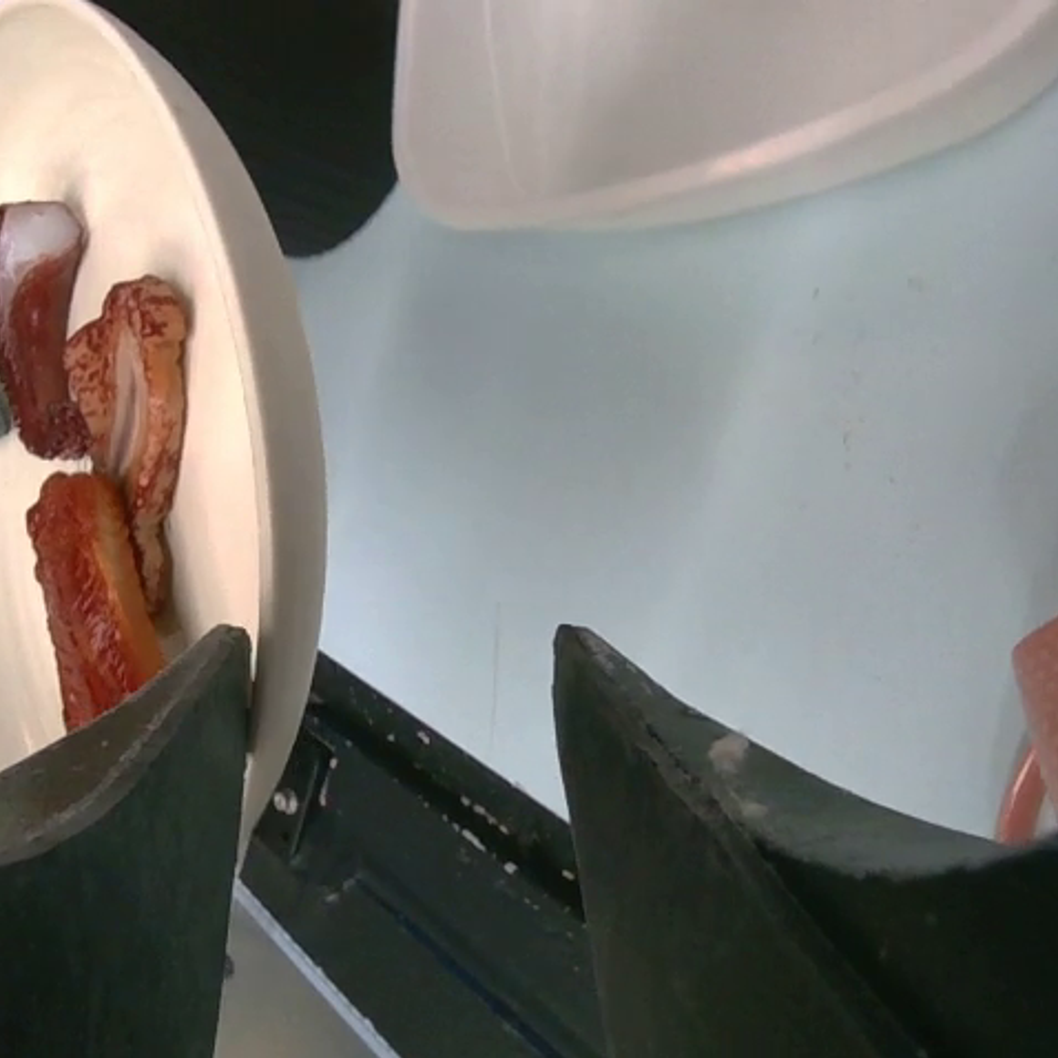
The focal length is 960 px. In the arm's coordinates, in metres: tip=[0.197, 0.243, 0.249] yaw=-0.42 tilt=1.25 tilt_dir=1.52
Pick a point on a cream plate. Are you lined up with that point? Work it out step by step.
Cream plate: pixel (74, 122)
Where the gripper would land, going straight down: (948, 688)
Gap right in the picture: about -0.096 m
Gap up in the picture: about 0.131 m
Picture right, in the arm's axes = (cos(yaw), sin(yaw)) = (cos(-0.42), sin(-0.42)) = (0.913, -0.408)
Picture up, in the arm's axes = (-sin(yaw), cos(yaw)) = (0.408, 0.913)
Move = gap right * picture right + gap up * picture up = -0.096 * (0.913, -0.408) + 0.131 * (0.408, 0.913) = (-0.034, 0.159) m
Target = tip + move = (0.197, 0.243) + (-0.034, 0.159) = (0.163, 0.402) m
Length of the move = sqrt((-0.034)^2 + 0.159^2) = 0.163 m
Lined up (within 0.02 m)? 0.163 >= 0.02, so no
